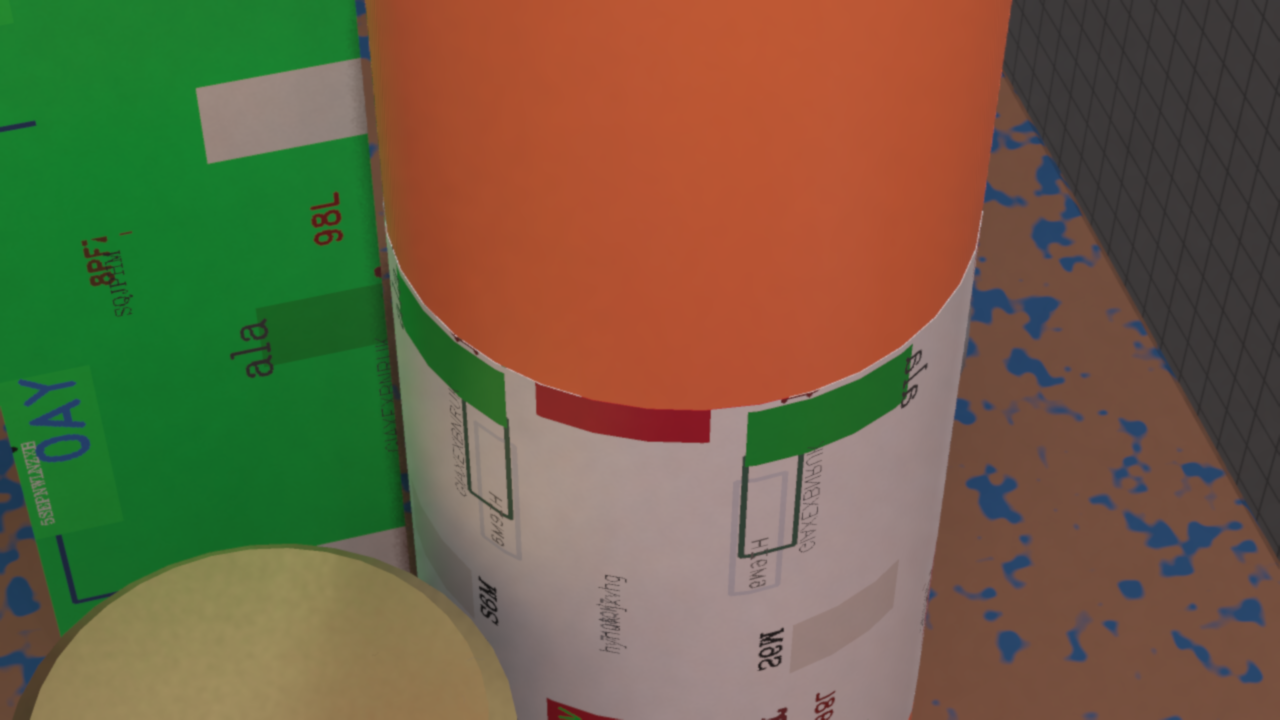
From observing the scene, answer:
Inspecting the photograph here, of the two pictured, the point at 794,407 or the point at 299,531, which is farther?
the point at 299,531

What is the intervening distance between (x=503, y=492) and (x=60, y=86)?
3.88 inches

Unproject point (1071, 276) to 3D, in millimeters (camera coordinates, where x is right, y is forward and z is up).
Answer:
(97, 594, 19)

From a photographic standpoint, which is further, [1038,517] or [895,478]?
[1038,517]

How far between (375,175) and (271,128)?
0.182 meters

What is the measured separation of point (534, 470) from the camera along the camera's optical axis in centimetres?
37.8

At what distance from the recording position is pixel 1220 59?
3.645 feet

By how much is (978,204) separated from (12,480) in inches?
10.18

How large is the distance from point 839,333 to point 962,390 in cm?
21.9

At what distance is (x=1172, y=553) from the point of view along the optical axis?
54.1cm

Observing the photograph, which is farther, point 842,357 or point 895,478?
point 895,478

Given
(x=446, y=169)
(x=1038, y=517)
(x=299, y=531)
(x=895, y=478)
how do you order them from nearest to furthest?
(x=446, y=169)
(x=895, y=478)
(x=299, y=531)
(x=1038, y=517)

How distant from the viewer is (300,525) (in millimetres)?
507

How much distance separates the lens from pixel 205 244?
1.467 feet

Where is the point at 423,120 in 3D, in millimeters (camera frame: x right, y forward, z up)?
(-28, 344, 31)

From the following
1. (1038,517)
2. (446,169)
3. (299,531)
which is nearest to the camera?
(446,169)

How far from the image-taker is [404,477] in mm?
553

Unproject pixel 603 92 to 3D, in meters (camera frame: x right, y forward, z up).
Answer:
(-0.004, 0.319, 0.032)

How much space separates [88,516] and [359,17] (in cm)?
20.3

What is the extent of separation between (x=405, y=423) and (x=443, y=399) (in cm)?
2.9

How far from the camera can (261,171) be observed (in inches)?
17.28

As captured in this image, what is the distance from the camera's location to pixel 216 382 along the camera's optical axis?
1.549 ft

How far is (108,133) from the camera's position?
42.4cm
